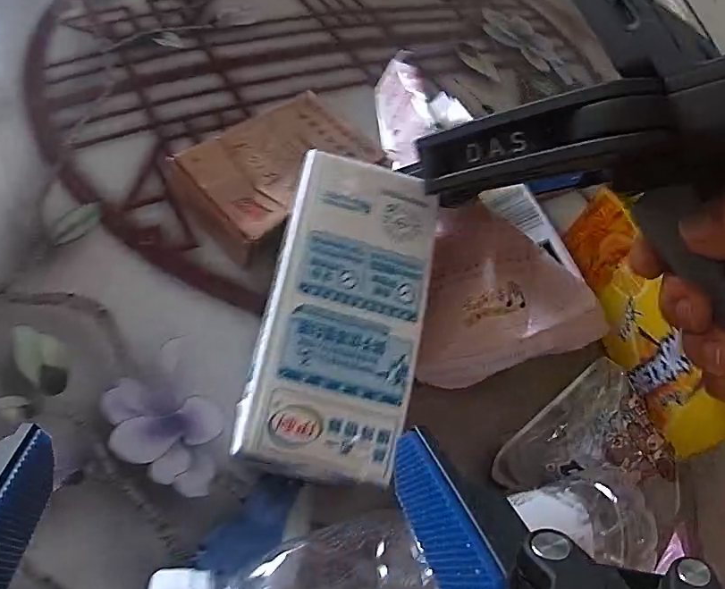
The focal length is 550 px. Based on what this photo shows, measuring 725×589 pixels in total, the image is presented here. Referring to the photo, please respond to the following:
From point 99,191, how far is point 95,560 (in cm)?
16.4

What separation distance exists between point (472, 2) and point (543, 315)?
1.086 ft

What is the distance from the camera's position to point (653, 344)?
23.3cm

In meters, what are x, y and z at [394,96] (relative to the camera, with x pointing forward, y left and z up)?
(0.262, -0.019, 0.098)

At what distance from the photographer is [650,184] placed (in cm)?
15.5

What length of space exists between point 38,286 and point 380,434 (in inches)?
5.95

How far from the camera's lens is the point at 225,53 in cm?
30.3

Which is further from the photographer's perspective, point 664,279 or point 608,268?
point 608,268

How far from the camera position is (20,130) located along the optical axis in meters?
0.236

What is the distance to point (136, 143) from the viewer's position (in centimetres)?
25.1

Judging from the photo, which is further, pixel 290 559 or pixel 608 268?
pixel 608 268

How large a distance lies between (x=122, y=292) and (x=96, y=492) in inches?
3.28

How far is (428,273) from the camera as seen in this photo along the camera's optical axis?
0.634 ft

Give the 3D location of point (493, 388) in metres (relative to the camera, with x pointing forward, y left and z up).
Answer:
(0.240, -0.060, -0.041)

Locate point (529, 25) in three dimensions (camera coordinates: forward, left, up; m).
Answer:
(0.429, -0.159, 0.230)

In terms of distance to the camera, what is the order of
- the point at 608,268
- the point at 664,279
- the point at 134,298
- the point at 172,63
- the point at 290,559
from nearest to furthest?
the point at 290,559 < the point at 664,279 < the point at 134,298 < the point at 608,268 < the point at 172,63

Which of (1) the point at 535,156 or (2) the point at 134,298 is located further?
(2) the point at 134,298

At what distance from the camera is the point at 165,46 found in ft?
0.964

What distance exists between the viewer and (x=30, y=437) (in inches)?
3.70

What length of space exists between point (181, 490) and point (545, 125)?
6.81 inches

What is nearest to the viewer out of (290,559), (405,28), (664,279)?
(290,559)

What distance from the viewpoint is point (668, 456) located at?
18.5cm

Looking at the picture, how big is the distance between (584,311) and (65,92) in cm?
28.2
